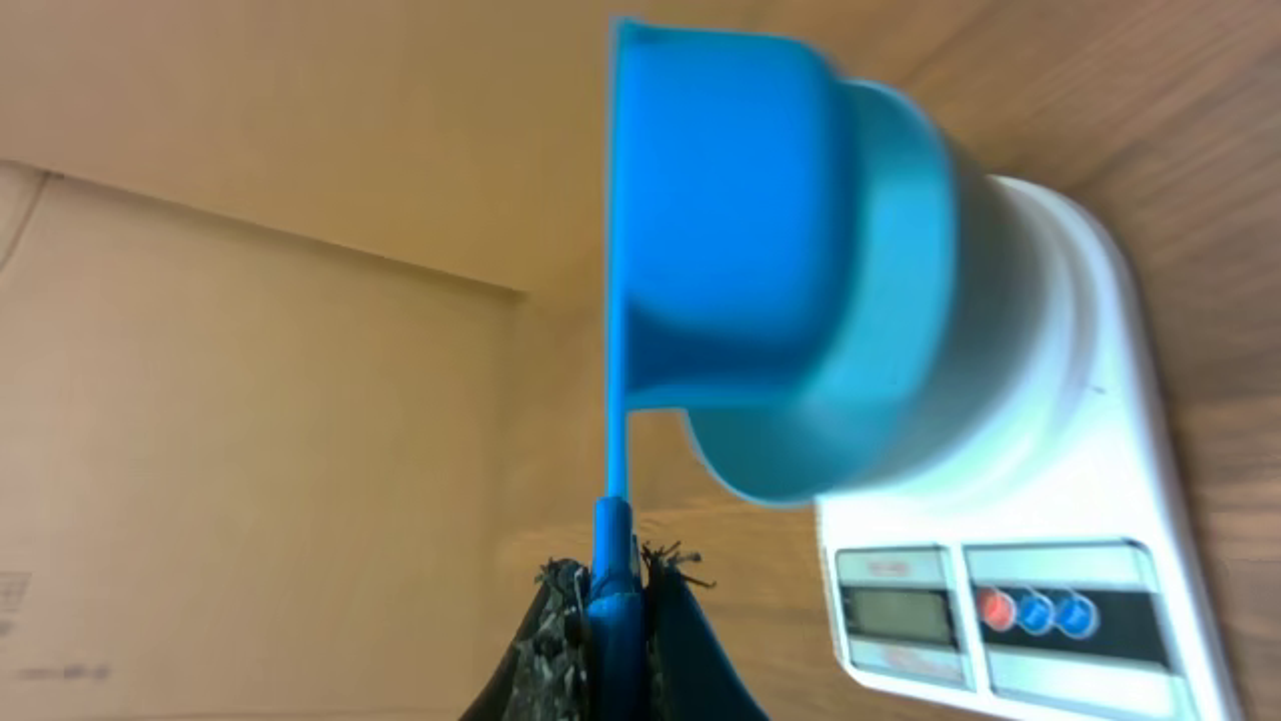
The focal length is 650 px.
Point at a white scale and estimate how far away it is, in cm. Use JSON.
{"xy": [1021, 603], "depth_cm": 23.4}
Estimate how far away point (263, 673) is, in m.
0.746
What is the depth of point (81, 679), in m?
0.662
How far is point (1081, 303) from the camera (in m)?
0.221
